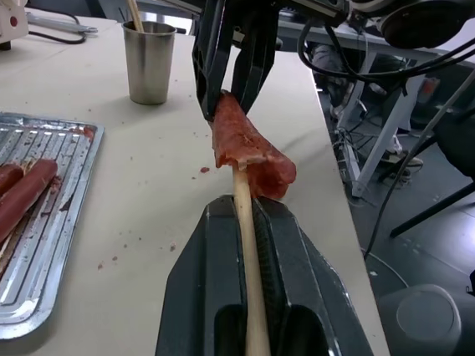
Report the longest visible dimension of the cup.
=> about 10.1 cm
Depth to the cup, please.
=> about 38.1 cm
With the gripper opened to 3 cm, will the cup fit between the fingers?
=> no
